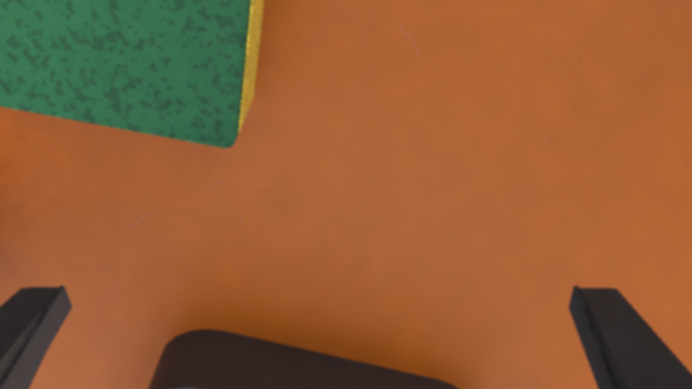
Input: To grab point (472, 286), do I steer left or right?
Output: right
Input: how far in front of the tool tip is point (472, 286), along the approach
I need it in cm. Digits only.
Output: 9.8
